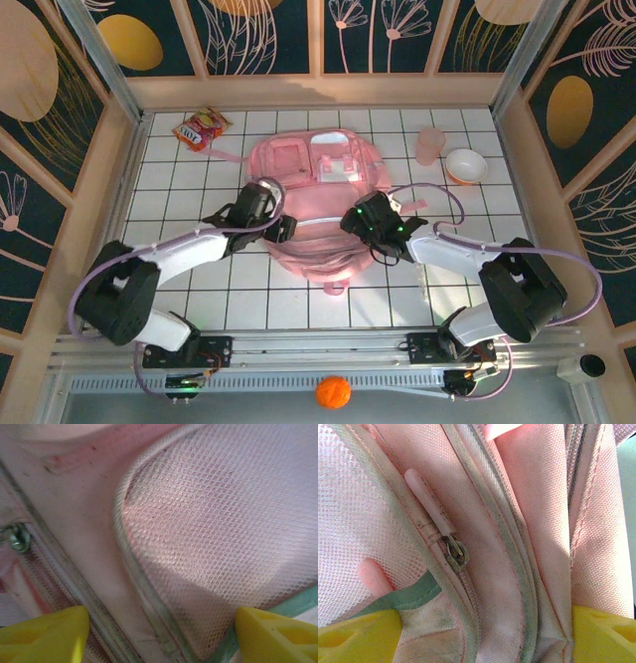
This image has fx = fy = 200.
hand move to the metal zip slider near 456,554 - left by 0.011 m / up by 0.031 m / forward by 0.007 m
